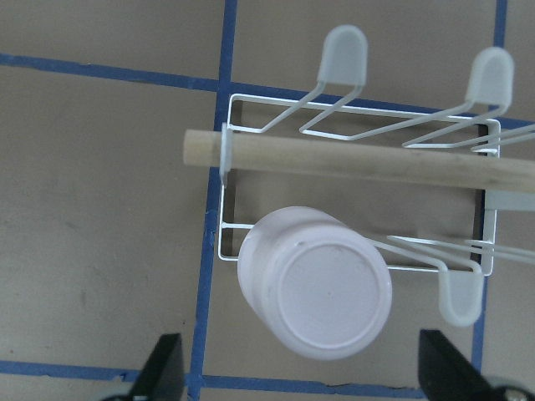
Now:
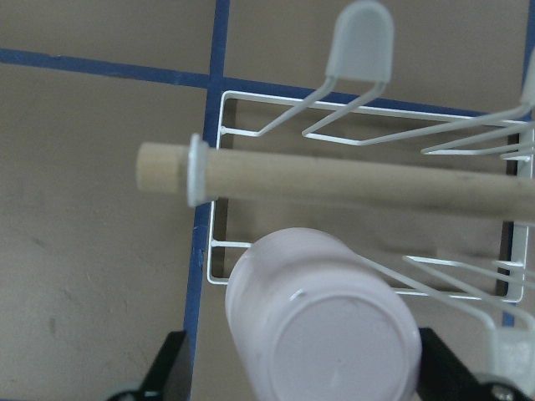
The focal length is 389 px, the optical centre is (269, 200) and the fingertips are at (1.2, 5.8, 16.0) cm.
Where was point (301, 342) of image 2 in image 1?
[301, 278]
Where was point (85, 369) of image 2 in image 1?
[112, 336]
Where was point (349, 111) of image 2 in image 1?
[335, 110]
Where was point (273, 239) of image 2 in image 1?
[277, 213]
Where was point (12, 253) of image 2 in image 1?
[48, 235]
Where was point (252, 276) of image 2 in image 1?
[261, 239]
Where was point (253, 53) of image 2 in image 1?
[256, 62]
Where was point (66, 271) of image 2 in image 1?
[95, 250]
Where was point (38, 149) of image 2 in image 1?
[71, 144]
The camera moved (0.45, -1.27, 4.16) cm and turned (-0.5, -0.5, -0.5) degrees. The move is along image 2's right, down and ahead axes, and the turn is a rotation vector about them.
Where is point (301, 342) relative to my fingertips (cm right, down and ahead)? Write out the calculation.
Same point in image 1: (301, 278)
Lens distortion: small
With the camera's turn undone = (301, 278) rotated by (0.5, 0.5, 0.5) degrees = (304, 275)
Disparity in y = 275 - 342 = -67 px
Pixels from centre = 275 - 200 = 75 px
Depth = (focal length * move down - pixels from centre * move ahead) / disparity = (389 * (-1.27) - 75 * 4.16) / (-67) = (-494.03 - 312) / (-67) = -806.03 / (-67) = 12.0 cm
Right of the camera = (x - centre x) * depth / focal length = (301 - 269) * 12.0 / 389 = 1.0 cm
Down from the camera = (y - centre y) * depth / focal length = (342 - 200) * 12.0 / 389 = 4.4 cm
Offset = (right, down, depth) - fingertips = (1.0, 4.4, 12.0) - (1.2, 5.8, 16.0) = (-0.2, -1.4, -4.0) cm
Would closing now pinch that exact spot? no
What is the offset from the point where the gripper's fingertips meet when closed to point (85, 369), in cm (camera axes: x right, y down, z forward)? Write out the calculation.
Same point in image 1: (112, 336)
Lens distortion: small
With the camera's turn undone = (112, 336) rotated by (0.5, 0.5, 0.5) degrees = (115, 330)
Disparity in y = 330 - 369 = -39 px
Pixels from centre = 330 - 200 = 130 px
Depth = (focal length * move down - pixels from centre * move ahead) / disparity = (389 * (-1.27) - 130 * 4.16) / (-39) = (-494.03 - 540.8) / (-39) = -1034.83 / (-39) = 26.5 cm
Right of the camera = (x - centre x) * depth / focal length = (85 - 269) * 26.5 / 389 = -12.5 cm
Down from the camera = (y - centre y) * depth / focal length = (369 - 200) * 26.5 / 389 = 11.5 cm
Offset = (right, down, depth) - fingertips = (-12.5, 11.5, 26.5) - (1.2, 5.8, 16.0) = (-13.7, 5.7, 10.5) cm
Would closing now pinch that exact spot? no
